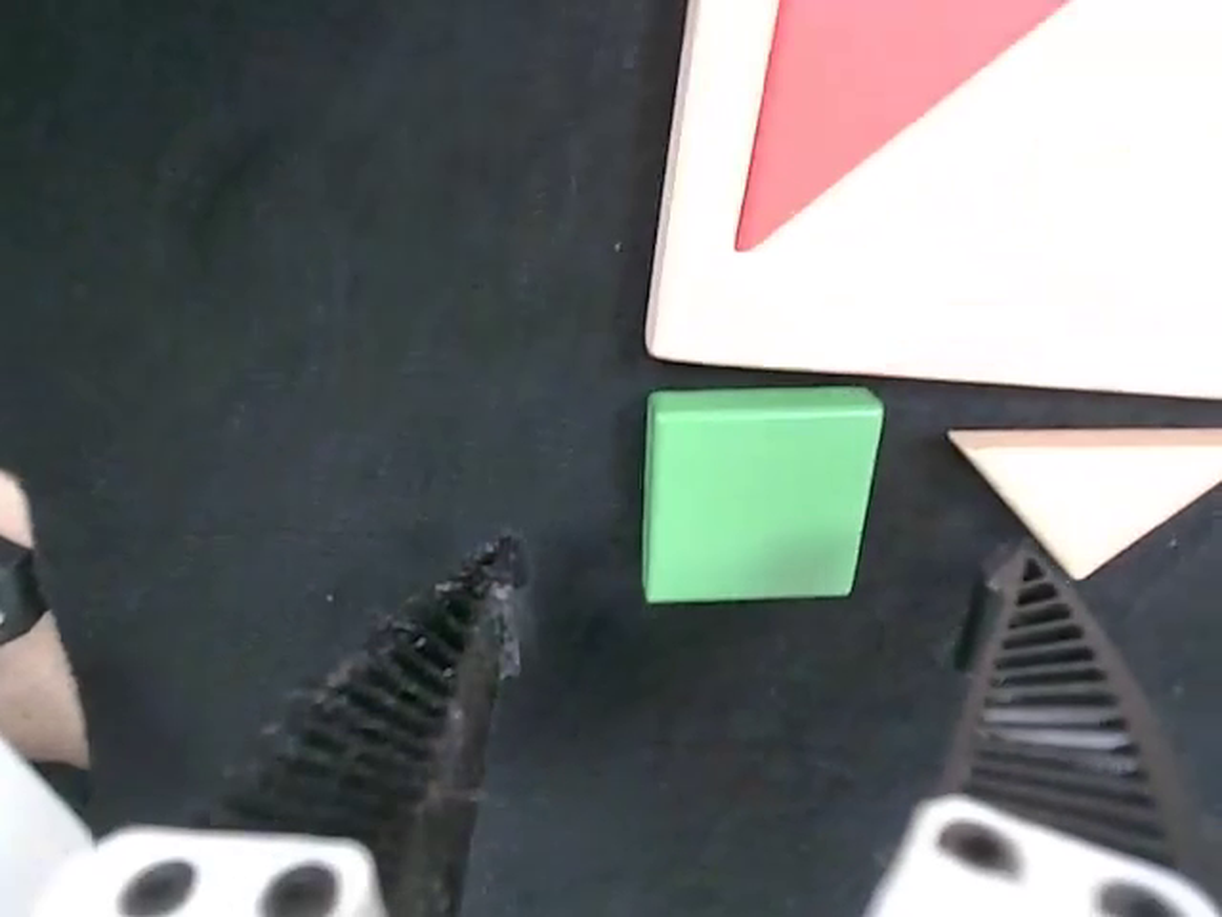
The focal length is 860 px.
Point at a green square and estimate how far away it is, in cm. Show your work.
Position in the image: (764, 493)
Edge pixels: (644, 497), (869, 493)
Size in the image = sqrt((869 - 644)^2 + (497 - 493)^2) = 225 px
Physical size: about 3.8 cm
Distance = focal length * physical size / size in the image = 860 * 3.8 / 225 = 14.5 cm
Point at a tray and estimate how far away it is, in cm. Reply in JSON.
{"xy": [993, 287], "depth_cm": 13.5}
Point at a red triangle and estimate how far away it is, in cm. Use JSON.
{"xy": [860, 98], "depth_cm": 11.9}
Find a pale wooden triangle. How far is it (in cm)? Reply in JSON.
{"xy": [1089, 493], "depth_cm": 15.3}
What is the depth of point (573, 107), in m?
0.12
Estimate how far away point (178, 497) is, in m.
0.14
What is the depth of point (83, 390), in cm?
13.1
